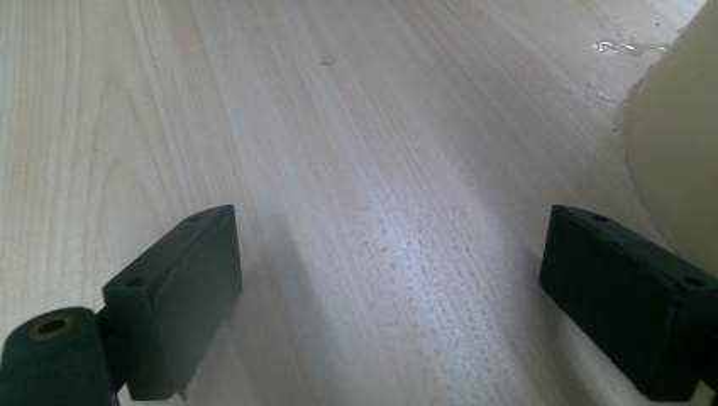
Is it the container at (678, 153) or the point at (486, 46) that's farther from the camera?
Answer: point at (486, 46)
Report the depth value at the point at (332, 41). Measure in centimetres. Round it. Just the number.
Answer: 15
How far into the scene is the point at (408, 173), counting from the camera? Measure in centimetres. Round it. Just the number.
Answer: 12
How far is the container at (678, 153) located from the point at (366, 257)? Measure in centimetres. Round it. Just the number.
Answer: 9
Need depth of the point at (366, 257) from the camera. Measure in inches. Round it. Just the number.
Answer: 4
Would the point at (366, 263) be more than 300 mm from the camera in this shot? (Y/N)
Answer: N
